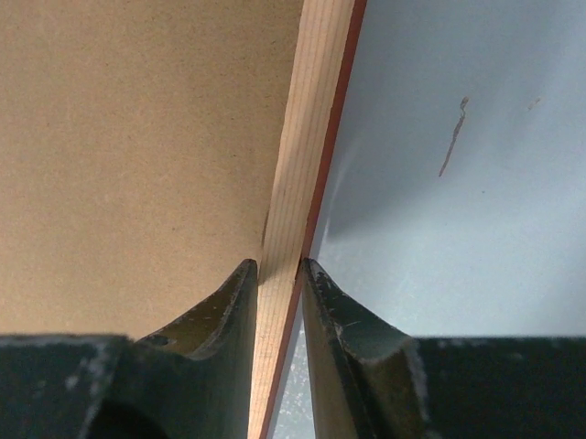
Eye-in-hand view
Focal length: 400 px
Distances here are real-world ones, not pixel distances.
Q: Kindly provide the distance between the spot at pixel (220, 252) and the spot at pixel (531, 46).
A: About 12.6cm
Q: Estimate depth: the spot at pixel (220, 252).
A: About 16.3cm
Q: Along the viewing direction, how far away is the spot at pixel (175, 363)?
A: About 4.2cm
